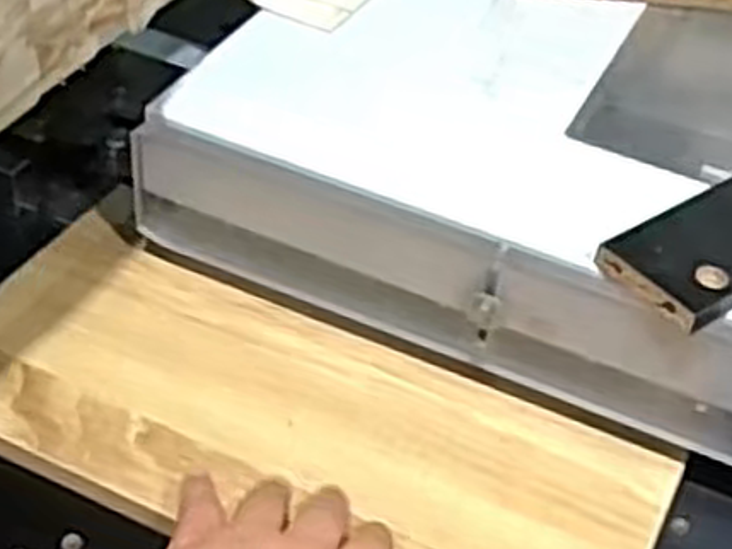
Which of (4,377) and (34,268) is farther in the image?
(34,268)

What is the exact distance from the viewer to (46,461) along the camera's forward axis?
577 millimetres

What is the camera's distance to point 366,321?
2.084 feet

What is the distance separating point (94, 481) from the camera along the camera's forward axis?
1.886 feet

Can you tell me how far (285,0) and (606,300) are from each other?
285mm

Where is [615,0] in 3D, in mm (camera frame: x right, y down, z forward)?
(155, -170, 752)

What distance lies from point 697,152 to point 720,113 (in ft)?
0.145

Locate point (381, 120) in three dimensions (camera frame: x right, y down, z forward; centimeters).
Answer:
(0.8, -8.2, 64.6)

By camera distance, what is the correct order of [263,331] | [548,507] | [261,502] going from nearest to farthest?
[261,502] < [548,507] < [263,331]

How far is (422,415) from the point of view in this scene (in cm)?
60.9

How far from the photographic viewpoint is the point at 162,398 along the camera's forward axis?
607mm

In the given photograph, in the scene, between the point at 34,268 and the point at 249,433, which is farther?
the point at 34,268

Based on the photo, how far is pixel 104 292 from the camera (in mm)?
665

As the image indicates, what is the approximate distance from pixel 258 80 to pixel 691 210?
24.1 centimetres

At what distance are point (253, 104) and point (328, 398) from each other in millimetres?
160

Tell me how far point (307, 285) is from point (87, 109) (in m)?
0.198

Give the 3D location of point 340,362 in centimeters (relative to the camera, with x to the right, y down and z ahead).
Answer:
(-1.3, 4.6, 63.2)

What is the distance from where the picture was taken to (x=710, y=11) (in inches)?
29.79

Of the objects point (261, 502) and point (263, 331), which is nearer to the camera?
point (261, 502)

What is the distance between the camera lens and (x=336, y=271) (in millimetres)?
631

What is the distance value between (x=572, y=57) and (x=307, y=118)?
0.169 meters

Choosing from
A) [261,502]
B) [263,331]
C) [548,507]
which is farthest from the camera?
[263,331]

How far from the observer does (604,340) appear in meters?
0.570
